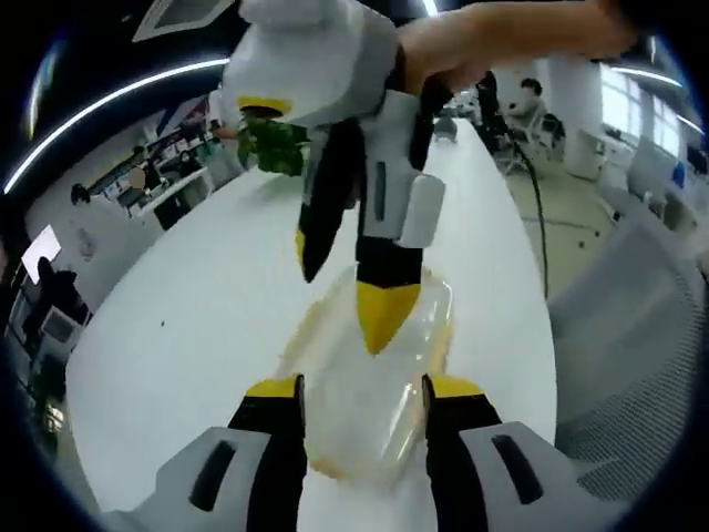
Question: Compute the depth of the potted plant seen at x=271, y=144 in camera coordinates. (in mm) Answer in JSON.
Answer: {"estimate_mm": 545}

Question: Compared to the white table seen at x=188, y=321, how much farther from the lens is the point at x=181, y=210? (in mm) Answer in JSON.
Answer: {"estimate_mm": 2356}

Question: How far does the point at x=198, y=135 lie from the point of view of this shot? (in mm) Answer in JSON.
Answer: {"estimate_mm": 3170}

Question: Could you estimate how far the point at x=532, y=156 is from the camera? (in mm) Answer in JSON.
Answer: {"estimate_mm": 2744}

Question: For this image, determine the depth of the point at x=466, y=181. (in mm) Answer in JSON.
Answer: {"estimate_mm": 506}

